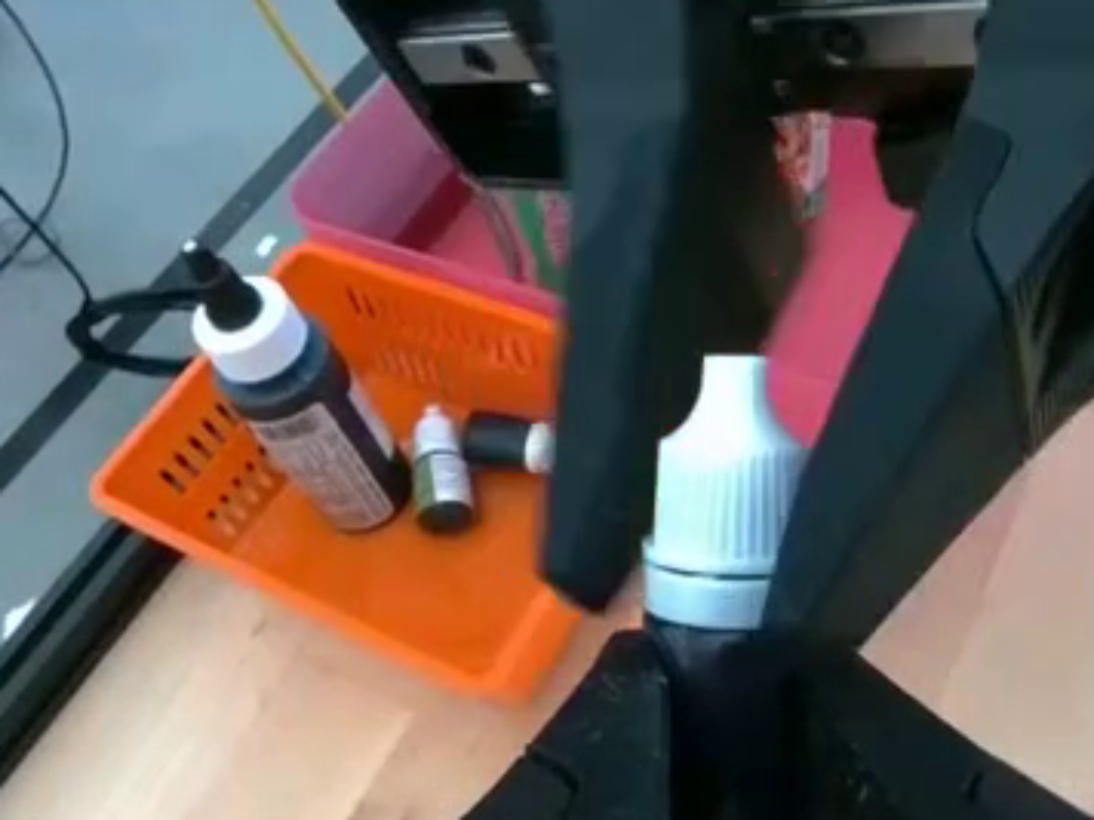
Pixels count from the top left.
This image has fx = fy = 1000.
What's the small bottle at pixel (284, 379)'s width? Tell me briefly. Answer: It's about 1.3in across.
What's the depth to the orange tray? Tell me briefly. Answer: Depth: 12.8in.
Work out how far the small bottle at pixel (284, 379) is from the camera's viewpoint. Tell me briefly. Answer: Depth: 11.0in.
